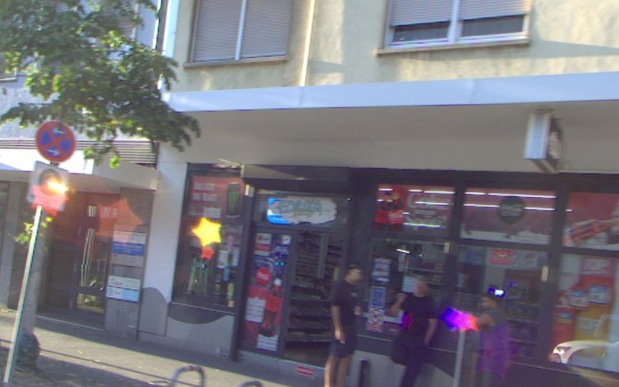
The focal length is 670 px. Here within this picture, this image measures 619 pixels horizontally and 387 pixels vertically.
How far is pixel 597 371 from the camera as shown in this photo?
8253mm

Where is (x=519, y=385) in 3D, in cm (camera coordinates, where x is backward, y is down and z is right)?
(-869, 245, 280)

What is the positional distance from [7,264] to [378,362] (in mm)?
9134

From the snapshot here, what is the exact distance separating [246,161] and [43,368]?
489 cm

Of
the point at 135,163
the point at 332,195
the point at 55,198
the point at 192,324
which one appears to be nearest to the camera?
the point at 55,198

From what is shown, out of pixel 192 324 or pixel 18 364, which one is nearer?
pixel 18 364

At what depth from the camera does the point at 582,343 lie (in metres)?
8.49

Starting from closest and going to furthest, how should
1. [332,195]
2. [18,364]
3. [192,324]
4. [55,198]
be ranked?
1. [55,198]
2. [18,364]
3. [332,195]
4. [192,324]

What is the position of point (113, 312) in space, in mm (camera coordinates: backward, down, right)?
(-12734, 2199, -3811)

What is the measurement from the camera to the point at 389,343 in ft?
31.9

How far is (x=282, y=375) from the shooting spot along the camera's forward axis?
34.1 ft

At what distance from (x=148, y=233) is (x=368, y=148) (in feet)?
15.1

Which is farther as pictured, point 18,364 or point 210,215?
point 210,215

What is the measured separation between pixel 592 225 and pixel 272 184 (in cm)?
482

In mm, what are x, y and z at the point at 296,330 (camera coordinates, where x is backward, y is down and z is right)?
(-13534, 2710, -260)

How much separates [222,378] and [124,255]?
4358 millimetres

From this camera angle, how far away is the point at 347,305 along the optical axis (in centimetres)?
905

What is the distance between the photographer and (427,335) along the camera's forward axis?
30.3 feet

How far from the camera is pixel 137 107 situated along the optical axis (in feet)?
25.1

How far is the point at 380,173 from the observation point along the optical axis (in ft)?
33.7

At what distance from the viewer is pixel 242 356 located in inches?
436

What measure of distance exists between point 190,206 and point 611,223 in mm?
6970
